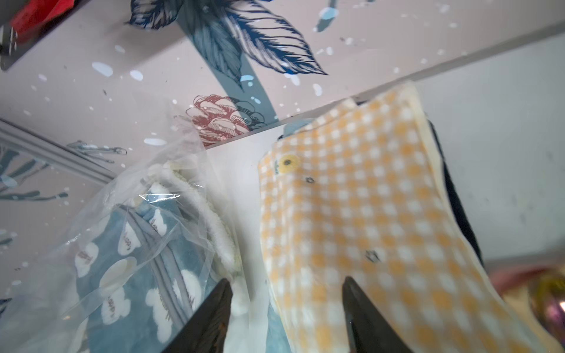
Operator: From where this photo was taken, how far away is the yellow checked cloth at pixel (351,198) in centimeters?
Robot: 24.5
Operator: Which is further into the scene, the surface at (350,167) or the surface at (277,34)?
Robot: surface at (277,34)
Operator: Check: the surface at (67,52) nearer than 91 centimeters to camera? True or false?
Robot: true
